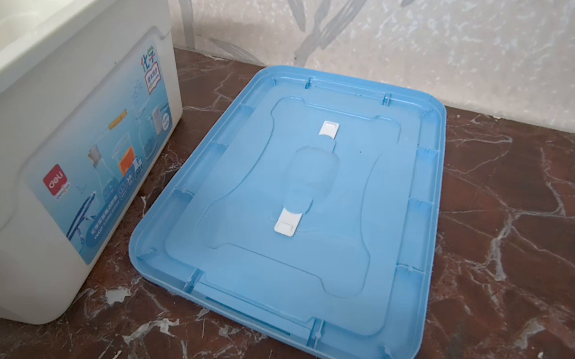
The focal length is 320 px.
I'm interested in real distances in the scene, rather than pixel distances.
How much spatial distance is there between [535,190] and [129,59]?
15.95 inches

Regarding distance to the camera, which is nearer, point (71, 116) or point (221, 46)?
point (71, 116)

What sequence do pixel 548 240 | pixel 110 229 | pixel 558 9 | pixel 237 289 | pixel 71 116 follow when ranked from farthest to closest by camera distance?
1. pixel 558 9
2. pixel 548 240
3. pixel 110 229
4. pixel 237 289
5. pixel 71 116

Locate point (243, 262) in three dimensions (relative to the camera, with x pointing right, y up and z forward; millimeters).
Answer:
(-39, -68, 272)

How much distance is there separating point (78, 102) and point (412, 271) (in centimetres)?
28.0

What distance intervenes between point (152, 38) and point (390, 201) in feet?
0.889

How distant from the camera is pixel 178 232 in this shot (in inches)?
11.38

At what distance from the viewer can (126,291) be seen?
25.7cm

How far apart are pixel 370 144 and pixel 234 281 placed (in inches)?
8.39

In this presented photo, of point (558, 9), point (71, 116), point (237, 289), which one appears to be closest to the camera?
point (71, 116)

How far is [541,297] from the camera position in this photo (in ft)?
0.873

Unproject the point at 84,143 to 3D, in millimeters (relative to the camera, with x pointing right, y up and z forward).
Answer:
(-150, 24, 228)

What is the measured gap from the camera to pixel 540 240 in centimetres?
30.3

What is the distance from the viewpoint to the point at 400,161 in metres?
0.357

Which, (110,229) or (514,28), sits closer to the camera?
(110,229)

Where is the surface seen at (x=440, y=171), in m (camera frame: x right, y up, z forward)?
(0.152, 0.006, 0.335)

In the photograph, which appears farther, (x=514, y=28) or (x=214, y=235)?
(x=514, y=28)

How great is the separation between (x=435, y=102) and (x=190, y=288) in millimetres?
350

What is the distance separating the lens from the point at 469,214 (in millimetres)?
321

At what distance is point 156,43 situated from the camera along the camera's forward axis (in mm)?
315

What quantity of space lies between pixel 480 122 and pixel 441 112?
56 mm

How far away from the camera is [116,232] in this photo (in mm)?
296

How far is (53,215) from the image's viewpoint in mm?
207
